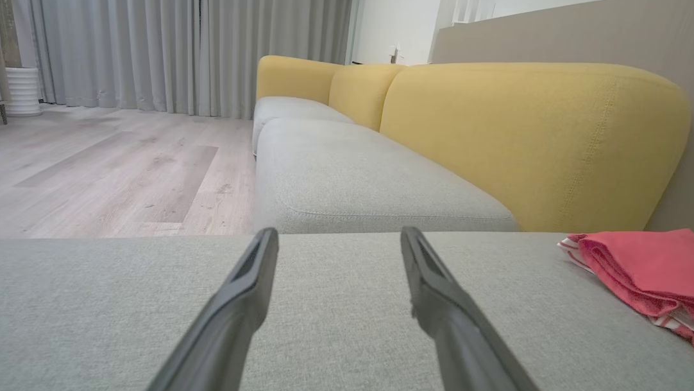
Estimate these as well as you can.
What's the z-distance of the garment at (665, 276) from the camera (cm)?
The depth is 30.8 cm.

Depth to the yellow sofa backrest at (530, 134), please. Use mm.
It's 743 mm away.

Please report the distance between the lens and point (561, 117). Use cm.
I'd say 67.7 cm.

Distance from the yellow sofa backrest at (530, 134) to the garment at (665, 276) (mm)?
It comes to 500 mm.

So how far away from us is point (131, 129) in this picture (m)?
Its depth is about 2.321 m.

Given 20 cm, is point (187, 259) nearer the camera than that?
Nope.

